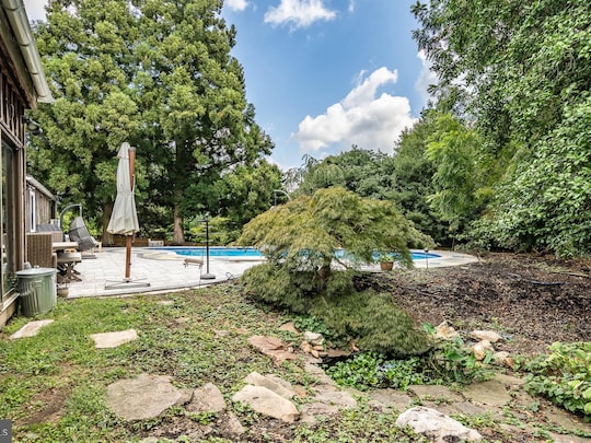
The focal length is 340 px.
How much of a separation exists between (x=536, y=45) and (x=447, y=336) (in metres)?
4.56

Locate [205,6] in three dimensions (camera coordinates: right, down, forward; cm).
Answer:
(-430, -1025, 1609)

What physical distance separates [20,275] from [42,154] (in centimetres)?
1132

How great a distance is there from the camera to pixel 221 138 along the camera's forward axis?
53.7ft

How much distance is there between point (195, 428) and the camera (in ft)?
7.60

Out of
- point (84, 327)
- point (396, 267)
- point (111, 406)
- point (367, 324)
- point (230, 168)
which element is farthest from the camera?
point (230, 168)

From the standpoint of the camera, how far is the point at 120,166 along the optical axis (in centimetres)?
664

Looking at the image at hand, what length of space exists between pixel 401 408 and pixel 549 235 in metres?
4.59

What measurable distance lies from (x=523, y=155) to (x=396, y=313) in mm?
4350

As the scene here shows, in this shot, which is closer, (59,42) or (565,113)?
(565,113)

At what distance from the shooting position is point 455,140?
33.7 ft

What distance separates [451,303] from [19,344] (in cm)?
706

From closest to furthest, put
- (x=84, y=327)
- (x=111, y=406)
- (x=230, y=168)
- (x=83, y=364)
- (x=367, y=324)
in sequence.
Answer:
(x=111, y=406) → (x=83, y=364) → (x=84, y=327) → (x=367, y=324) → (x=230, y=168)

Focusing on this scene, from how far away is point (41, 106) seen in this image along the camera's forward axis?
13.3 meters

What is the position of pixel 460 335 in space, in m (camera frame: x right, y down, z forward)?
(2.69, 1.86, 5.60)

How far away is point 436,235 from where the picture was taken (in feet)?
56.0

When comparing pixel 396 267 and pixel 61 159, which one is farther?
pixel 61 159

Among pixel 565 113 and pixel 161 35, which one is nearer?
pixel 565 113

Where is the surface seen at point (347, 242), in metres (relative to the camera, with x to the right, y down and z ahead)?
(0.84, 0.34, 5.53)

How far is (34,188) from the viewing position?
9.60 metres

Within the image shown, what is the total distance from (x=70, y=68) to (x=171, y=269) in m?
11.1

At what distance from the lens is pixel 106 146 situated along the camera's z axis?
1438cm

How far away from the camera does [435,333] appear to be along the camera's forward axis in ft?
16.3
